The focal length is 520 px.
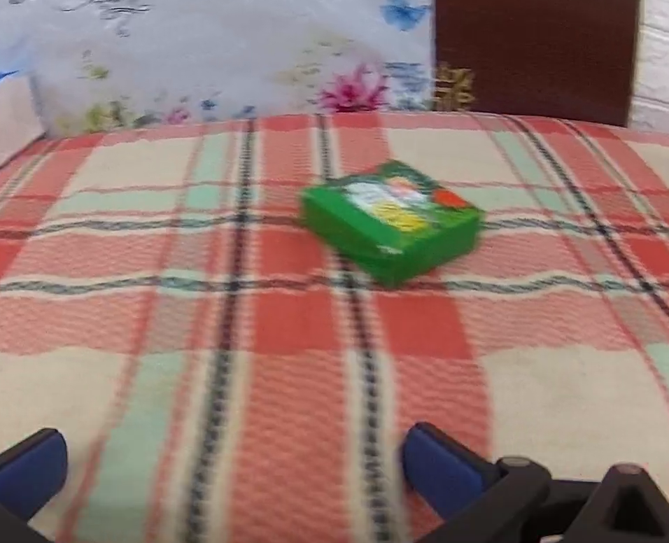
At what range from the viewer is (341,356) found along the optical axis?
6.94 inches

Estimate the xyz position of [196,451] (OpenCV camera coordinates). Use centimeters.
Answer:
(-3.9, 5.2, 14.0)

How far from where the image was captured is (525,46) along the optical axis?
15.19 inches

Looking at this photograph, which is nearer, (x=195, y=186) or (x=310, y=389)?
(x=310, y=389)

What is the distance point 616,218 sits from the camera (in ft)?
0.89

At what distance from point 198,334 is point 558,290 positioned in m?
0.15

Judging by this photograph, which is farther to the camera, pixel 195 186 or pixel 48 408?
pixel 195 186

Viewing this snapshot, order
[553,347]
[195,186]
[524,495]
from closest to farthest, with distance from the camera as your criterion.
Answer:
[524,495] → [553,347] → [195,186]

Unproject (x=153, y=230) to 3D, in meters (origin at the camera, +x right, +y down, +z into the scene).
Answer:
(-0.085, -0.020, 0.238)

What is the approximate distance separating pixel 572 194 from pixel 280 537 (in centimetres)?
25.8

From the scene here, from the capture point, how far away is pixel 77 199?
0.26m

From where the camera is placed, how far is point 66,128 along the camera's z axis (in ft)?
1.25

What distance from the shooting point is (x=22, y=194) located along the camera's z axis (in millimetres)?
270

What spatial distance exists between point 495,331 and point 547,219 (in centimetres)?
10.3

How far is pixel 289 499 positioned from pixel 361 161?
8.45 inches

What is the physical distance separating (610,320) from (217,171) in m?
0.22

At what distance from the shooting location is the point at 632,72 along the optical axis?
1.318 feet

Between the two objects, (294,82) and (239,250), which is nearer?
(239,250)

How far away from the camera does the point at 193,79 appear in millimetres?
376

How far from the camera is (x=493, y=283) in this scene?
21.8 centimetres

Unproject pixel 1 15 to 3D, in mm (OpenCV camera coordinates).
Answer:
(-250, -212, 316)

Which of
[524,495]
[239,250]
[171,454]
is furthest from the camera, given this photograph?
[239,250]

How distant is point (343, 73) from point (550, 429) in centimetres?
31.4
